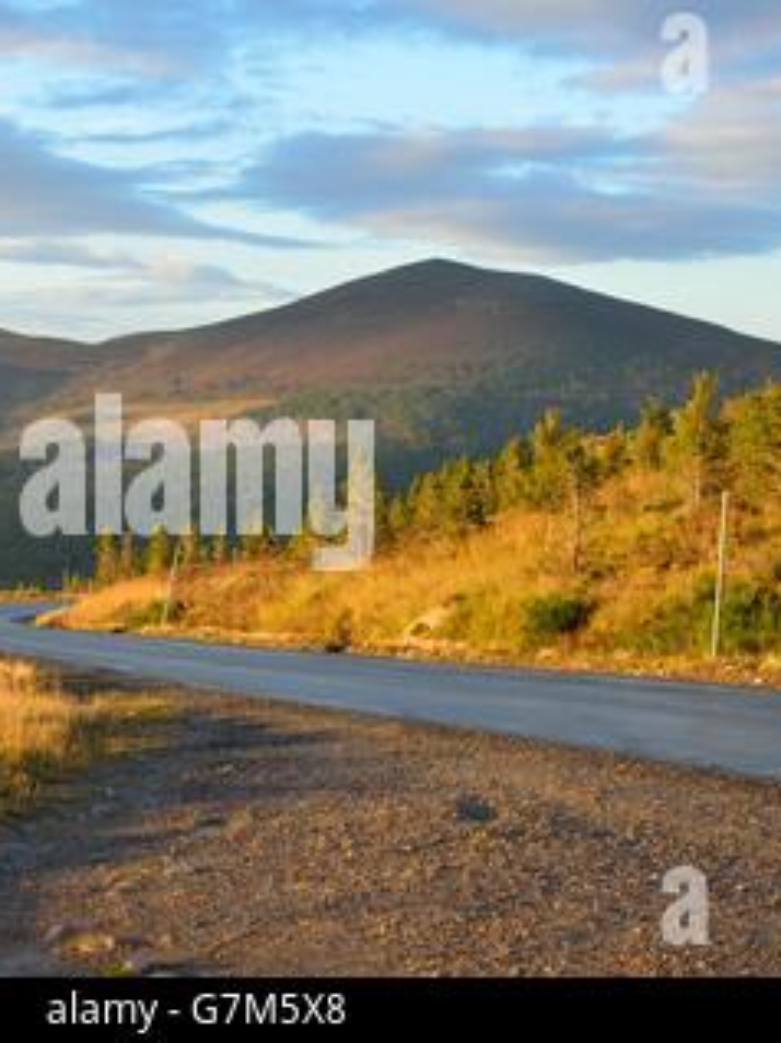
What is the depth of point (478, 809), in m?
12.523
